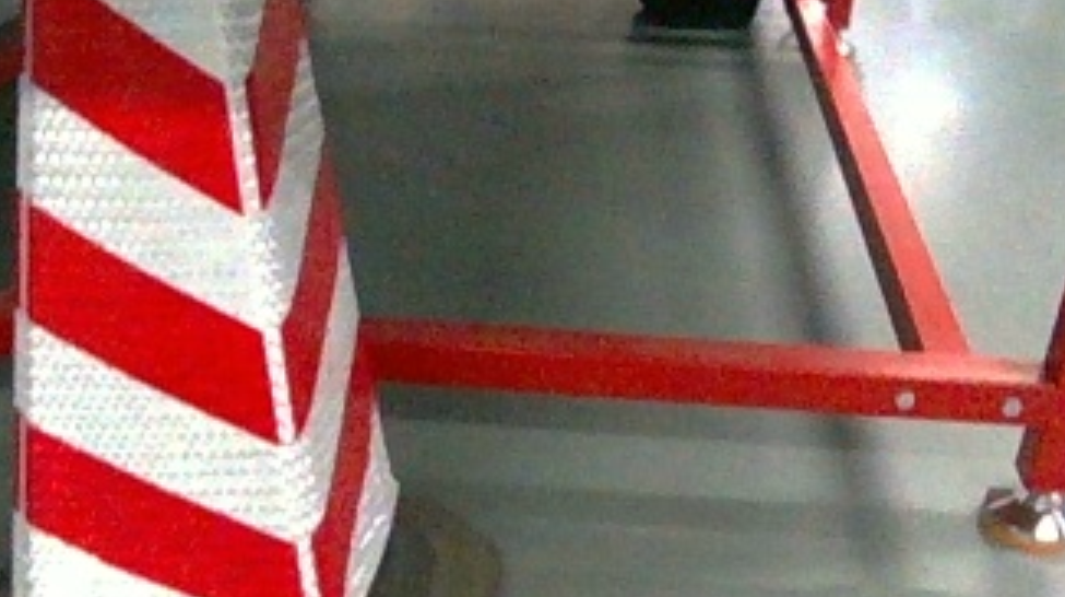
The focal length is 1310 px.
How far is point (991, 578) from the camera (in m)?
1.011
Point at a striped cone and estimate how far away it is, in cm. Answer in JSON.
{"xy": [201, 460], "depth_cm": 73.3}
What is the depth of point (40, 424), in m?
0.723
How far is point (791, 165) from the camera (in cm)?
182.8
